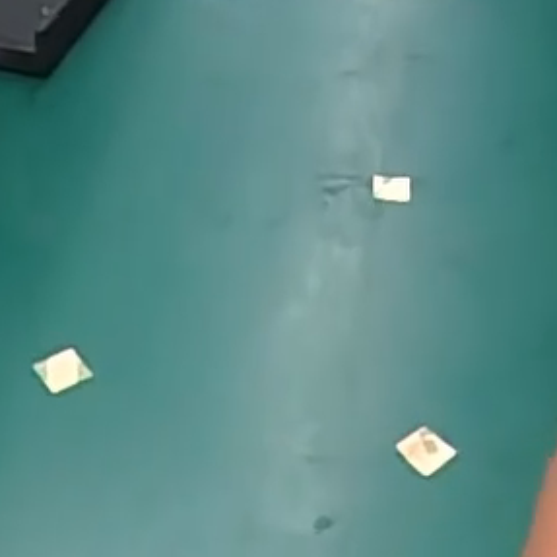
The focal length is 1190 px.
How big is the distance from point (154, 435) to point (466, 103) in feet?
0.79

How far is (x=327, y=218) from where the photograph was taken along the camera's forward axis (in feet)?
1.59

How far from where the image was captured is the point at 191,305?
17.36 inches

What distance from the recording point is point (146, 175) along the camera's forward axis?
488 millimetres

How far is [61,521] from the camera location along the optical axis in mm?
373

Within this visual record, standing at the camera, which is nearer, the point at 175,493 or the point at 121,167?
the point at 175,493

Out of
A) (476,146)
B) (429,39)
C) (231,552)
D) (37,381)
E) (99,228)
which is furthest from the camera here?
(429,39)

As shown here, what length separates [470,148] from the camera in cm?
52.7

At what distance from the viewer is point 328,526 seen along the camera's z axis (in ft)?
1.24

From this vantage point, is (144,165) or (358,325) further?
(144,165)

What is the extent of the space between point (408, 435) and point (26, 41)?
0.26m

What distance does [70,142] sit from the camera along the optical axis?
0.50 metres

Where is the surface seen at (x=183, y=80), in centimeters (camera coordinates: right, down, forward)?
(-4.3, -8.9, 53.3)

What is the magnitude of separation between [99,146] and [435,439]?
0.20m

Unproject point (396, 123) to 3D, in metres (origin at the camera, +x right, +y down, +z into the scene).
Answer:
(0.053, -0.070, 0.532)

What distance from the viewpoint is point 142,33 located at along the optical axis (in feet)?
1.83

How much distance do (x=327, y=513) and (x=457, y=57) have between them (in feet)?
0.89

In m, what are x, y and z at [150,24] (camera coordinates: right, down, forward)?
(-0.061, -0.121, 0.567)

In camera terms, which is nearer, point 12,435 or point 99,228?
point 12,435

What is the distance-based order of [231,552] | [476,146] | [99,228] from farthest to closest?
[476,146]
[99,228]
[231,552]

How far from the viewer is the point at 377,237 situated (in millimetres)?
470

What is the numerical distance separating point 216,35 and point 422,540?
0.28m

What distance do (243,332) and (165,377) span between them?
0.03 meters
